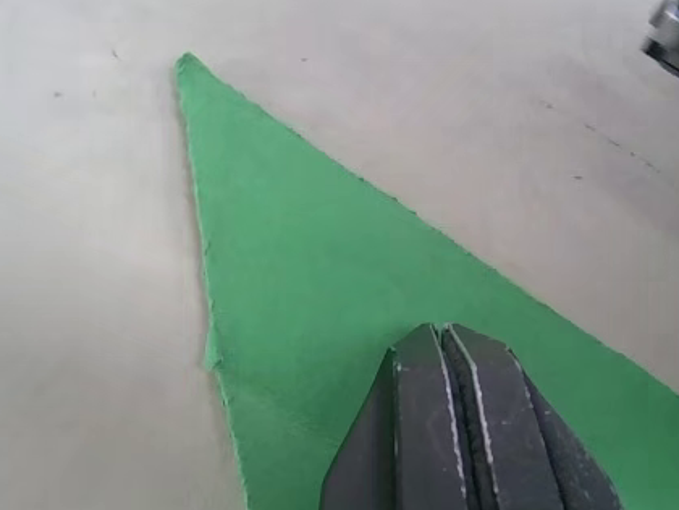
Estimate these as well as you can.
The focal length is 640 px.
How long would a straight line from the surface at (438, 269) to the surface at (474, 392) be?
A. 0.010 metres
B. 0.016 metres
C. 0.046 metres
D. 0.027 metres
C
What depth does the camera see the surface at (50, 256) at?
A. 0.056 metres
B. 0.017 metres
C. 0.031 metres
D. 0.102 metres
D
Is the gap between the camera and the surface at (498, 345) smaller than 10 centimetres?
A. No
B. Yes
B
